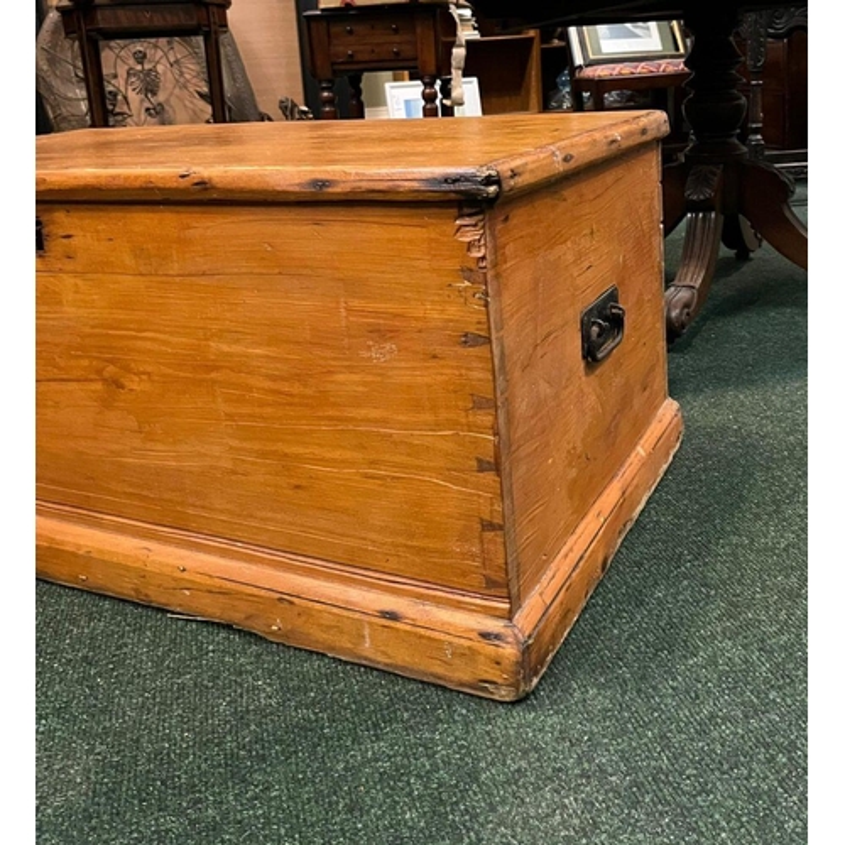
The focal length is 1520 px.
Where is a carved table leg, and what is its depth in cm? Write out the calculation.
Location: (697, 249)
Edge pixels: (675, 338), (712, 166)
Size in the image = sqrt((712 - 675)**2 + (338 - 166)**2) = 176 px
Real size ~ 31.6 cm
Depth = focal length * real size / size in the image = 1520 * 31.6 / 176 = 272.9 cm
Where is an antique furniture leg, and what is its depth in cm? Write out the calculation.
Location: (719, 176)
Edge pixels: (688, 325), (719, 10)
Size in the image = sqrt((719 - 688)**2 + (325 - 10)**2) = 317 px
Real size ~ 57.9 cm
Depth = focal length * real size / size in the image = 1520 * 57.9 / 317 = 277.6 cm
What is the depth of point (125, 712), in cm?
169.1
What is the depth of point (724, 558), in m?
1.882
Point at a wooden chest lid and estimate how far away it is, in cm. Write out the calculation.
Location: (335, 158)
Edge pixels: (36, 173), (665, 132)
Size in the image = sqrt((665 - 36)**2 + (173 - 132)**2) = 630 px
Real size ~ 71.5 cm
Depth = focal length * real size / size in the image = 1520 * 71.5 / 630 = 172.5 cm
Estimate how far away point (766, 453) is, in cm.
214.6
